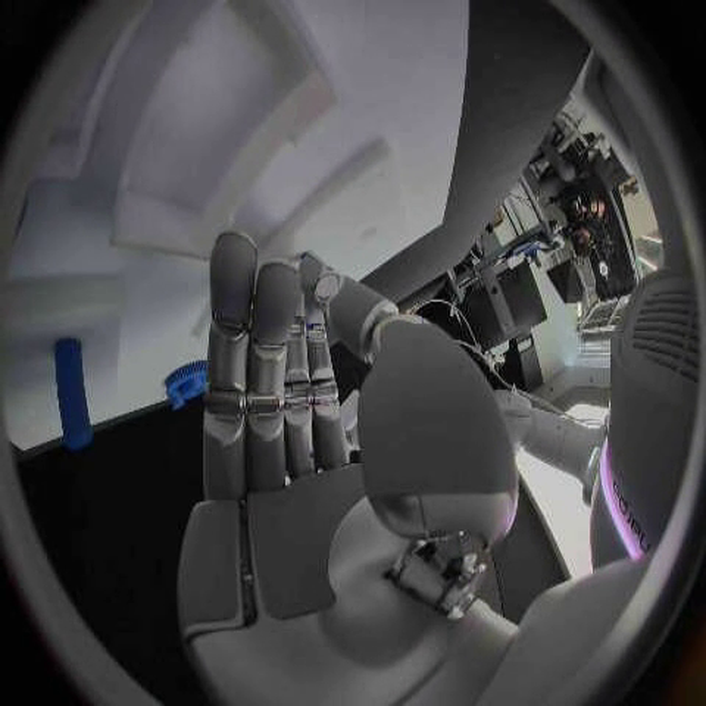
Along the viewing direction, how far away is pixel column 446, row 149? Close to 9.3 cm.
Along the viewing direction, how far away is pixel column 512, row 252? Close to 79.9 cm.
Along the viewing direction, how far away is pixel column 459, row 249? Close to 37.9 cm.
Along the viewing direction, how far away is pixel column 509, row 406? Close to 34.2 cm.
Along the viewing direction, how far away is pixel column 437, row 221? Close to 19.3 cm.
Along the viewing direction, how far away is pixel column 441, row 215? Close to 18.3 cm.
